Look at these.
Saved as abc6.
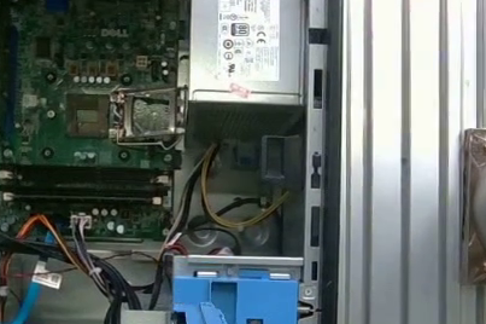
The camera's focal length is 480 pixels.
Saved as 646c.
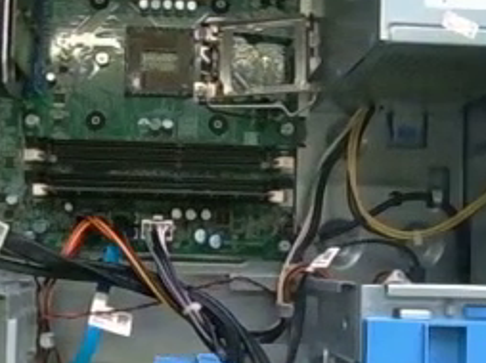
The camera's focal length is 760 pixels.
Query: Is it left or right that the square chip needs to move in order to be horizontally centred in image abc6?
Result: Right.
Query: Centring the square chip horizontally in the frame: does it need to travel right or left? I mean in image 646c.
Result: Right.
